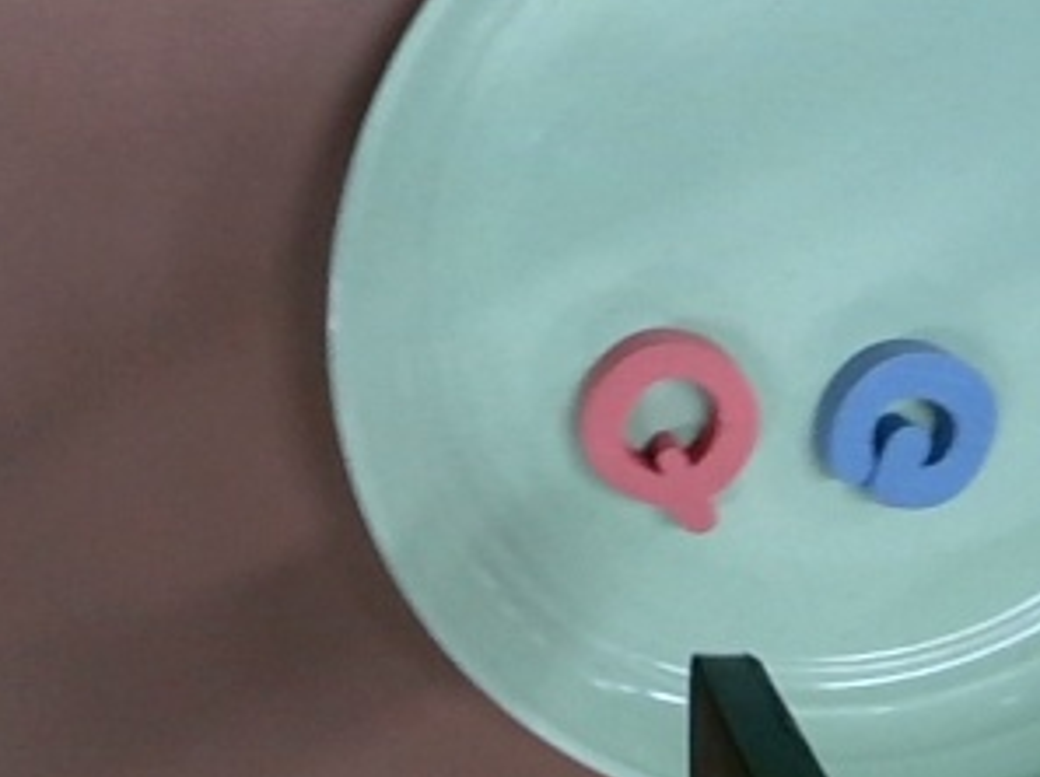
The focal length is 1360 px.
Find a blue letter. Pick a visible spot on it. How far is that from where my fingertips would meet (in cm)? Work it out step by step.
Where the fingertips would meet: pixel (289, 684), depth ≈ 16.4 cm
Blue letter: pixel (905, 425), depth ≈ 25.3 cm
Ahead = object depth − fingertip depth = 25.3 − 16.4 = 8.9 cm
Right of the fingertips ≈ 11.0 cm
Down from the fingertips ≈ -1.6 cm
Distance = √(ahead² + right² + down²) = √(8.9² + 11.0² + (-1.6)²) = 14.2 cm
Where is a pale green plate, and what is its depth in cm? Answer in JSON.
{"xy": [898, 260], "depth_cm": 25.3}
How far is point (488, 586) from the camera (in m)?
0.249
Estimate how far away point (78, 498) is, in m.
0.259
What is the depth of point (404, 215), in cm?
23.7
